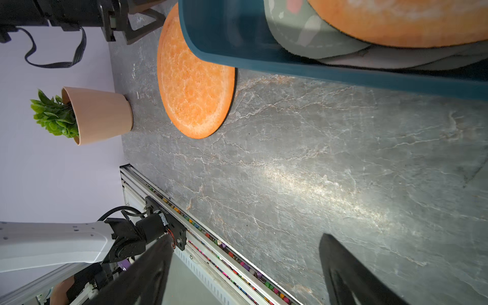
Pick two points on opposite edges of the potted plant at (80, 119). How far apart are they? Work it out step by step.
True size ≈ 13.6 cm
Opposite edges: (78, 145), (83, 88)
Size in pixels = √((83 - 78)² + (145 - 88)²) = 57 px
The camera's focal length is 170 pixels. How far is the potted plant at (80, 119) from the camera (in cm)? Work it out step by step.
Distance = focal length · true size / size in pixels = 170 · 13.6 / 57 = 40.6 cm
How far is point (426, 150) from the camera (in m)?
0.144
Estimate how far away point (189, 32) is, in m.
0.193
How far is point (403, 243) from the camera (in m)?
0.167
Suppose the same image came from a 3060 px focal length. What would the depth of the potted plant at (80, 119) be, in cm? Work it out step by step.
Distance = focal length · true size / size in pixels = 3060 · 13.6 / 57 = 730.1 cm
